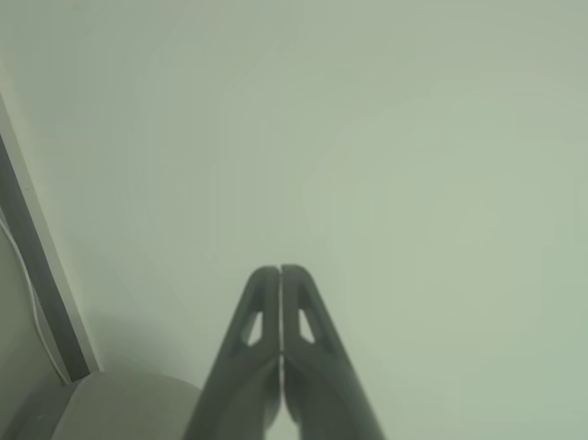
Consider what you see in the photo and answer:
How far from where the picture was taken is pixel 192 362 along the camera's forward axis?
0.968 meters

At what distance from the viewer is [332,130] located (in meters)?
0.729

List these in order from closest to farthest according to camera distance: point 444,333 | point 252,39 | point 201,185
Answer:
point 252,39 → point 201,185 → point 444,333

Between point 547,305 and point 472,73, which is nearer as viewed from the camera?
point 472,73

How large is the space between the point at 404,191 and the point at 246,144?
0.256 metres

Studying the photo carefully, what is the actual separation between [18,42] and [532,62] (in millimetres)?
721

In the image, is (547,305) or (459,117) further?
(547,305)

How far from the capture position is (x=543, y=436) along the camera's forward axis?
0.973m

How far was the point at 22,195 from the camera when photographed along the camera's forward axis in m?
0.801

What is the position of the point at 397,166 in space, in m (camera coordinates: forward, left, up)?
(0.749, -0.159, 0.082)

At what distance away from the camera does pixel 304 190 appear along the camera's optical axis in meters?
0.777

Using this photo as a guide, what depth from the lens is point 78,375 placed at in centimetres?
97.7

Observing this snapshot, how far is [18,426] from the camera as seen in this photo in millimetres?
803

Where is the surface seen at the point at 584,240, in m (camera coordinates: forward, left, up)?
(0.788, -0.475, -0.034)

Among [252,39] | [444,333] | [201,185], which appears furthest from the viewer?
[444,333]

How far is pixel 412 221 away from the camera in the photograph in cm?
79.1

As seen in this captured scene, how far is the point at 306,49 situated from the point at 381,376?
0.624 meters

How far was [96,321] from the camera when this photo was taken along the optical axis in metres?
0.936

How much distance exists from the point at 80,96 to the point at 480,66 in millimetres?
576

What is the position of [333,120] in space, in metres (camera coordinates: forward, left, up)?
(0.722, -0.060, 0.146)

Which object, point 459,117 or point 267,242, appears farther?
point 267,242

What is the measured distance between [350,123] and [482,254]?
0.317 metres

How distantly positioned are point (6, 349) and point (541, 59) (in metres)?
0.938
